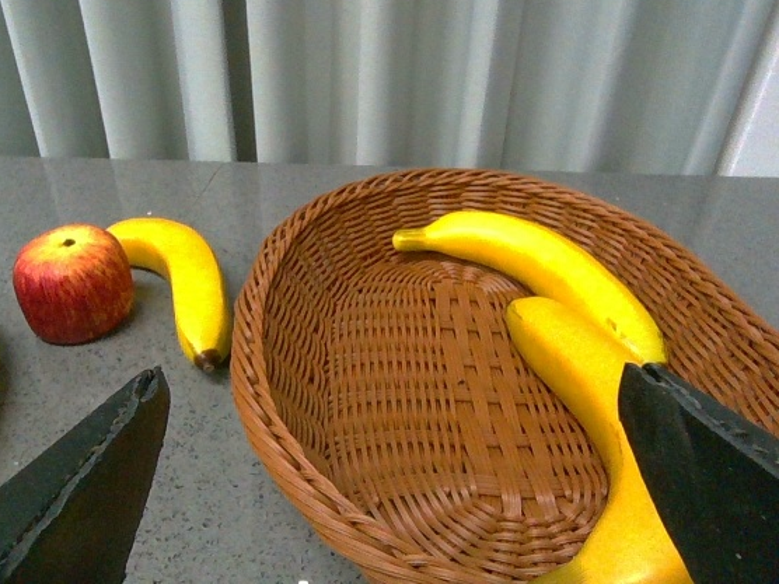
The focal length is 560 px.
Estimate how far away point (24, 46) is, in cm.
58.6
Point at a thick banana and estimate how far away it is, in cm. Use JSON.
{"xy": [516, 247], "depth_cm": 37.4}
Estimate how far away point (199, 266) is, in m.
0.361
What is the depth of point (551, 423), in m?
0.280
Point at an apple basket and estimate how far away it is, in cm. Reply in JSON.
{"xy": [397, 416], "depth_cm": 28.5}
